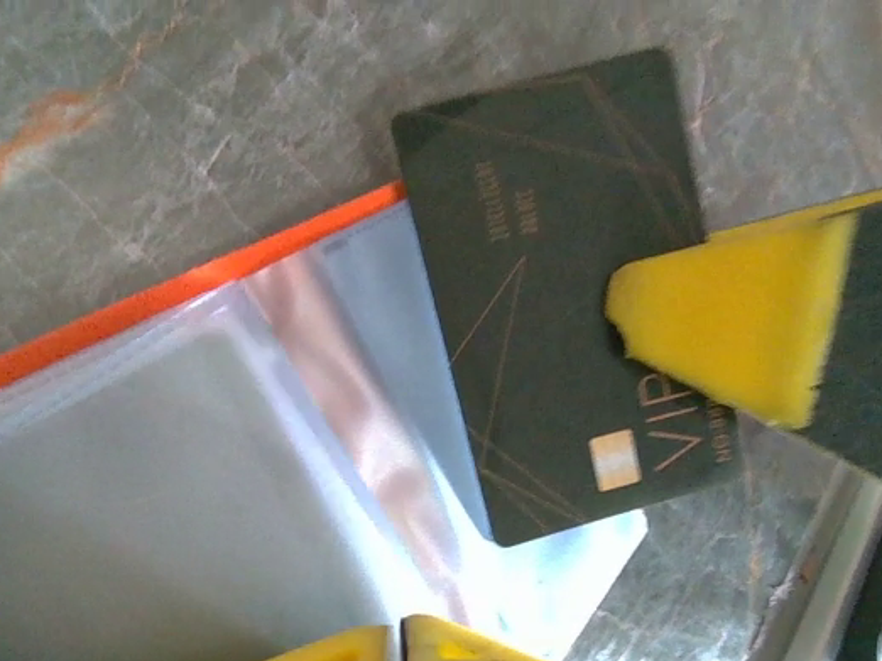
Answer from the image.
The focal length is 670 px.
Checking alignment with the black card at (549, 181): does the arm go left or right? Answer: right
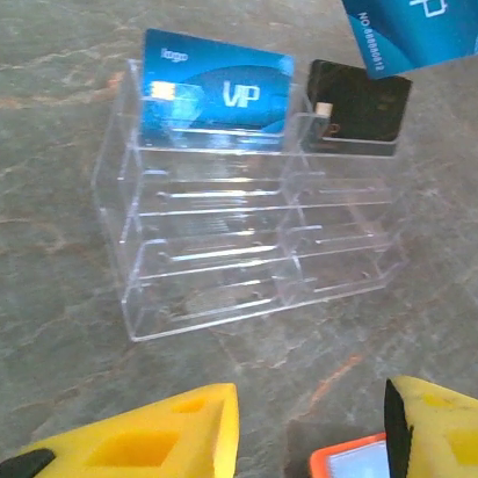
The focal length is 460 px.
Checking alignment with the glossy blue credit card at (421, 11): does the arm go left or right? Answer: right
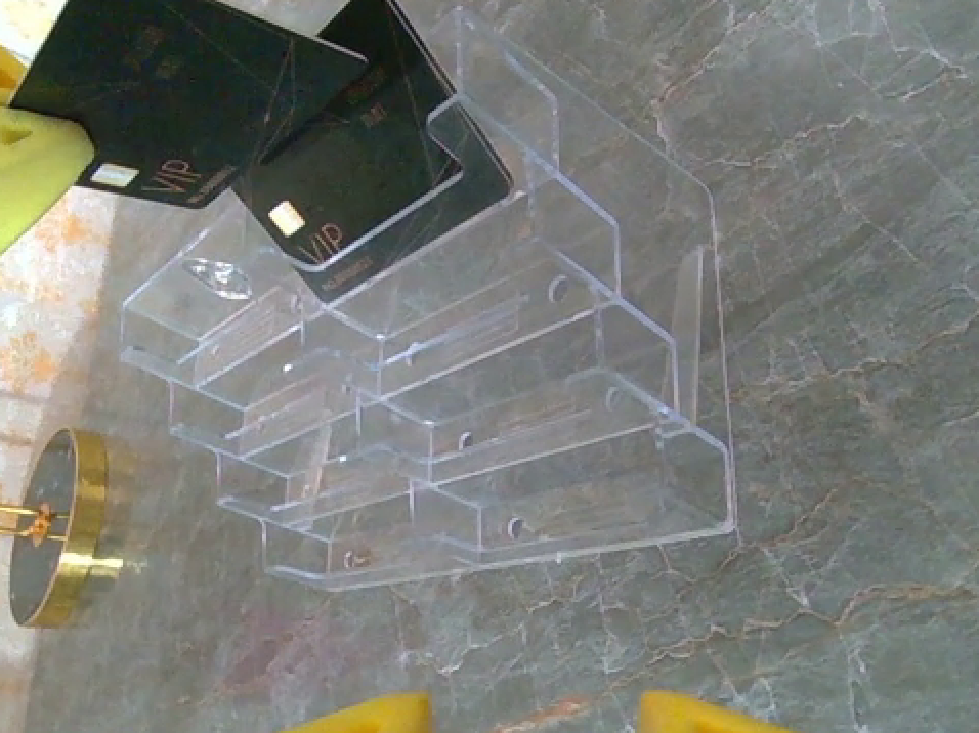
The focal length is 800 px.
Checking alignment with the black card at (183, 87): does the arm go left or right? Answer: left
